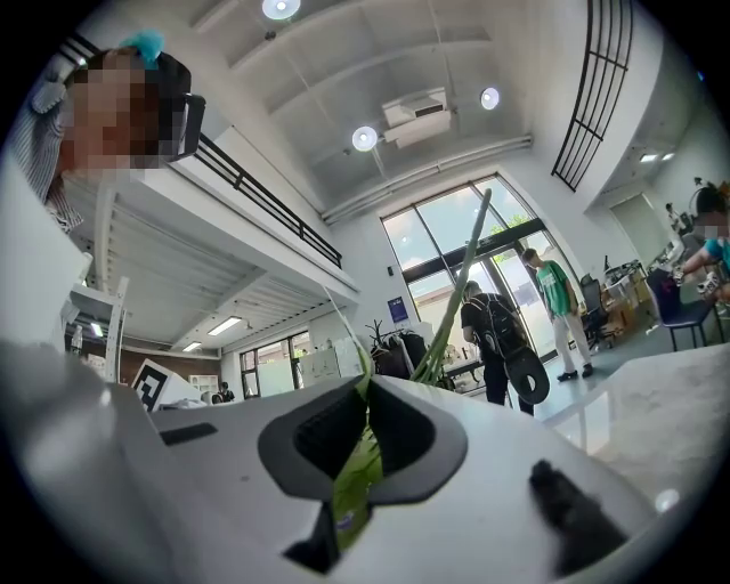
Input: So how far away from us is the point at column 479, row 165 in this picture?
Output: 3.66 m or so.
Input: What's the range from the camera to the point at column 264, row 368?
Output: Maybe 4.70 m.
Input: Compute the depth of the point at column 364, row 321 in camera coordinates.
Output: Roughly 3.66 m.
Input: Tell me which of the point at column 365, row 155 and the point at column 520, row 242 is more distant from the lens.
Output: The point at column 365, row 155 is the farther one.
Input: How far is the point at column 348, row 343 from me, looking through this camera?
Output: Its depth is about 3.14 m.
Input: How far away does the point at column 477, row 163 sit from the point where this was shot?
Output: I'd say 3.70 m.
